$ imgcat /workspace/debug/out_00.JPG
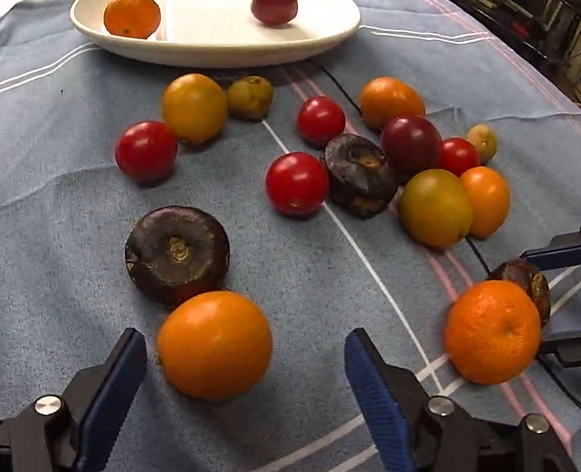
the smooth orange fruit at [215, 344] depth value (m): 0.103
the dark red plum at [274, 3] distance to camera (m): 0.255
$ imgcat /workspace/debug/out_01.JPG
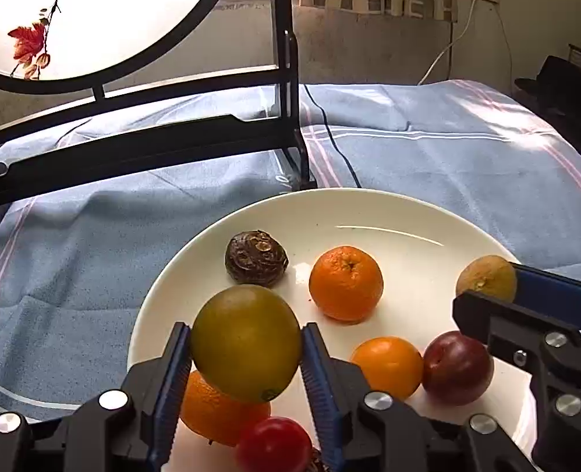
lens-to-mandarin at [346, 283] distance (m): 0.199
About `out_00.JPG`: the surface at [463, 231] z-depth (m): 0.161
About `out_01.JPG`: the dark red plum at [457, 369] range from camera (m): 0.155
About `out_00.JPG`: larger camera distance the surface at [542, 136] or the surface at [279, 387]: surface at [542, 136]
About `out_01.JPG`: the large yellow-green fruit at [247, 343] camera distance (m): 0.101
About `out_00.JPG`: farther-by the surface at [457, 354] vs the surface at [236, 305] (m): 0.020
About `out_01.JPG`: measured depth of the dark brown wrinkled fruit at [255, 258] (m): 0.226
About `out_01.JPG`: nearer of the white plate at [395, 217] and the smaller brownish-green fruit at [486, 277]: smaller brownish-green fruit
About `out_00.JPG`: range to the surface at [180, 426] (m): 0.110
